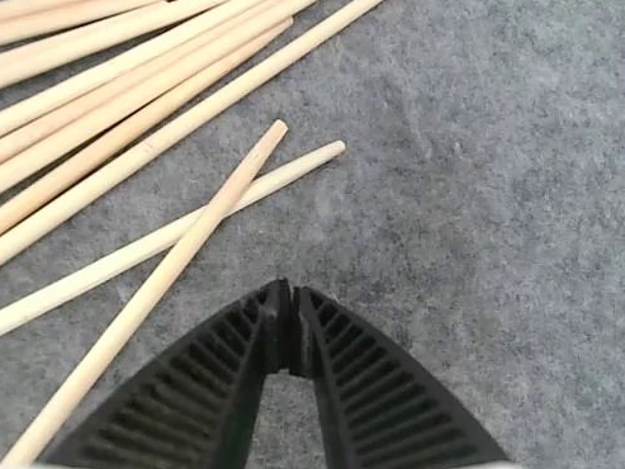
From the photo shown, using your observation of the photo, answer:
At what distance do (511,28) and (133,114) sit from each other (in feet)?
0.455

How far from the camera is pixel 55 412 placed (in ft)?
0.446

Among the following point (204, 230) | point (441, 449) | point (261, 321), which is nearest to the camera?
point (441, 449)

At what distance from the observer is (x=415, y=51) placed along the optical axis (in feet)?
0.635

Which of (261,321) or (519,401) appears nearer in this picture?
(261,321)

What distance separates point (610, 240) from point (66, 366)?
17.4cm

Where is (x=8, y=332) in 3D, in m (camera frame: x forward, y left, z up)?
(0.139, 0.072, -0.023)

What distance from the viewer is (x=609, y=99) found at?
213 millimetres

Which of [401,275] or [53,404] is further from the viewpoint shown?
[401,275]

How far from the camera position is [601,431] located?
0.181 m

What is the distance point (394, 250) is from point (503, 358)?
0.046 meters

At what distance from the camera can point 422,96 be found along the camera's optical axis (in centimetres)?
19.0

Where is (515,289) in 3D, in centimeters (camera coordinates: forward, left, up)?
(18.4, -6.4, -1.7)

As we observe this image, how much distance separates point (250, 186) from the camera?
165 millimetres

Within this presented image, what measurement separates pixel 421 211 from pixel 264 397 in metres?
0.074

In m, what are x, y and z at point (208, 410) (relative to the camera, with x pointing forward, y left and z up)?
(0.093, 0.016, -0.028)

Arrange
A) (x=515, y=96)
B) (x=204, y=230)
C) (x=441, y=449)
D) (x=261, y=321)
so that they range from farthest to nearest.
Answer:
1. (x=515, y=96)
2. (x=204, y=230)
3. (x=261, y=321)
4. (x=441, y=449)

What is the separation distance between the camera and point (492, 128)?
0.196m

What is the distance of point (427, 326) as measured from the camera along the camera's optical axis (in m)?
0.172

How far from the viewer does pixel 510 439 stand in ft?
0.564

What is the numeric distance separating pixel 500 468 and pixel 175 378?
52mm

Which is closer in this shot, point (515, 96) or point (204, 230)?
point (204, 230)
